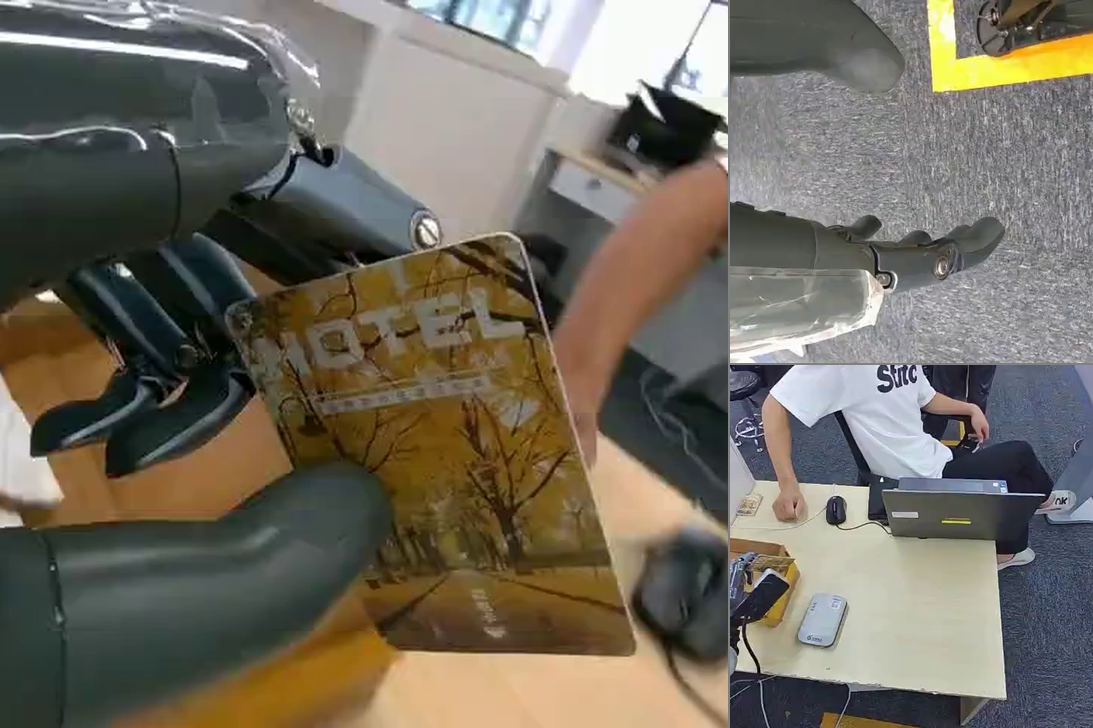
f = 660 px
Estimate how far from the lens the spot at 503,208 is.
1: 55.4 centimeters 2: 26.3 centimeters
1
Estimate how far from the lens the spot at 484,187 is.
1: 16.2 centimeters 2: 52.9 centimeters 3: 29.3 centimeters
2
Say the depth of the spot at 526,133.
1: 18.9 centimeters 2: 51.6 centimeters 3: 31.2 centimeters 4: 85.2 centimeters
2
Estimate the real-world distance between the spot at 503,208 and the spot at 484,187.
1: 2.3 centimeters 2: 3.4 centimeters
2
